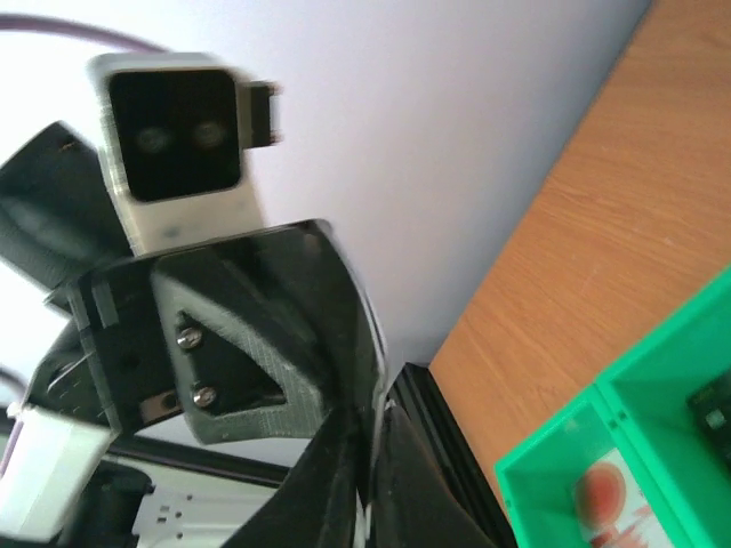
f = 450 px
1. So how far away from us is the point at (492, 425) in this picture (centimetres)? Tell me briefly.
51.0 cm or so.
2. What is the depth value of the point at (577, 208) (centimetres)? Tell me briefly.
Approximately 51.4 cm.
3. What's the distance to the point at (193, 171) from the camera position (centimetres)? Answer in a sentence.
It's roughly 15.2 cm from the lens.
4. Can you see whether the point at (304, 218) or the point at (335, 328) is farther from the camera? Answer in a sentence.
The more distant is the point at (304, 218).
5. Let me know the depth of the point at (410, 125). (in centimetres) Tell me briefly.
Approximately 60.7 cm.
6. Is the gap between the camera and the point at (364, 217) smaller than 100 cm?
yep
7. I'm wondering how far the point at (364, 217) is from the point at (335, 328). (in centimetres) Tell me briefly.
roughly 54.2 cm
